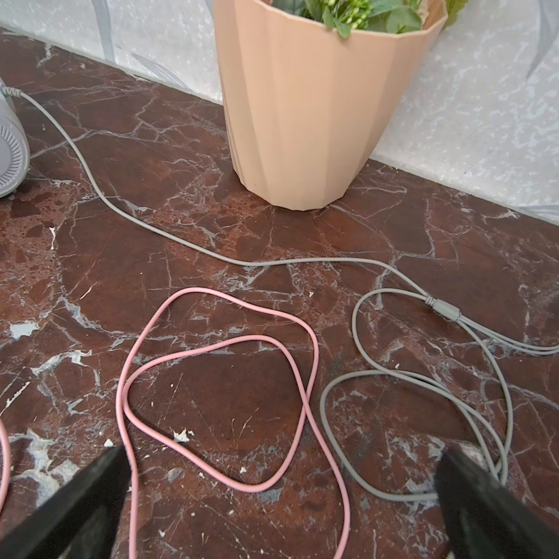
Q1. In this image, which way should the gripper move vertically to get farther from the beige flower pot at pixel 313,88? Select up or down.
A. up
B. down
A1. B

Q2. Could you check whether the beige flower pot at pixel 313,88 is right or left of the gripper in this image?
A. left
B. right
A2. B

Q3. Does 0.09 m of forward motion undershoot the beige flower pot at pixel 313,88, in terms of where the gripper's fingertips end up?
A. No
B. Yes
A3. B

